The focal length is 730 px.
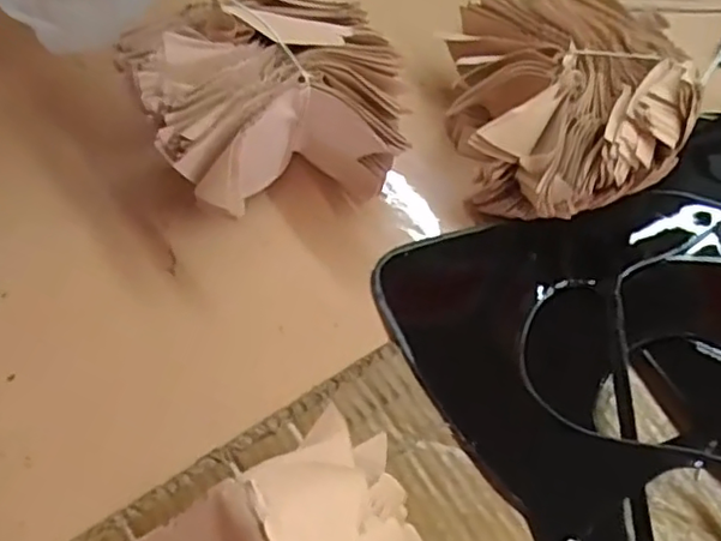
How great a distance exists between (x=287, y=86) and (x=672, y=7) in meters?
0.344

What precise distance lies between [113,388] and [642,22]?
0.404 m

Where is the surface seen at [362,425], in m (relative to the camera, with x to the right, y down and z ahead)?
(0.001, 0.087, 0.417)

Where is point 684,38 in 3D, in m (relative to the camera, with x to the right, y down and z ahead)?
(0.245, -0.176, 0.561)

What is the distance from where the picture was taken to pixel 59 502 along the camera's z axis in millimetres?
397

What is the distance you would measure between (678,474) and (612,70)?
0.786 ft

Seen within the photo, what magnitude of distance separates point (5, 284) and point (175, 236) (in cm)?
10.5

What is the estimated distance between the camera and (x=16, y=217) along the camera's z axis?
1.484ft

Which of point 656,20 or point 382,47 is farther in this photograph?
point 656,20

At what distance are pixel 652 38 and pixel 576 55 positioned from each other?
0.058m

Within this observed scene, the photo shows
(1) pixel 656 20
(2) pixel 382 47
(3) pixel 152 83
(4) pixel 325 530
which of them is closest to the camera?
(4) pixel 325 530

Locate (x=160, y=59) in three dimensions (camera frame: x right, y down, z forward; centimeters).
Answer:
(-10.9, -11.5, 39.3)

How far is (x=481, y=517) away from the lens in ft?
1.315

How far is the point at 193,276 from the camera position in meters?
0.452

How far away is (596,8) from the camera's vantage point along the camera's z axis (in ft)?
1.554

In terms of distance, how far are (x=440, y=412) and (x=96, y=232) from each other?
23.8 centimetres

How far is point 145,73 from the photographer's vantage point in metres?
0.385

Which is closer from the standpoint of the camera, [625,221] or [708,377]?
[708,377]

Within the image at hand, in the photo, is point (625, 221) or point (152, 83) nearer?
point (152, 83)

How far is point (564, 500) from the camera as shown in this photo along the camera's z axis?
402 mm

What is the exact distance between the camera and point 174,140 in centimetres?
39.2

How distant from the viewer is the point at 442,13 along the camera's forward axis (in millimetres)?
569

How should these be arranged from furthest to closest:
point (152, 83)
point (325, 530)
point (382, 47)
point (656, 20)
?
point (656, 20) → point (382, 47) → point (152, 83) → point (325, 530)
